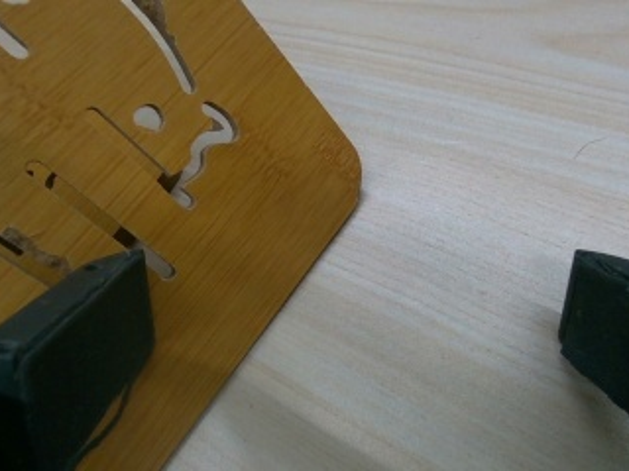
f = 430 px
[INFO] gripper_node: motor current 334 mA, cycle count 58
What's the depth to the panel located at (227, 197)? I need it in cm.
About 9.1 cm
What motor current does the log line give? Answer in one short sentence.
The log line gives a motor current of 334 mA.
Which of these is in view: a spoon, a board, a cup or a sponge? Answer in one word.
Board
Depth to the spot at pixel (173, 142), please. I need it in cm.
About 8.4 cm
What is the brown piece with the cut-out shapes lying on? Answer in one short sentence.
It is lying on a pale surface with a wood grain.
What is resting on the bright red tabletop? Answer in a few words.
The tabletop is pale wood, not red; a brown board with cut-outs rests on it.
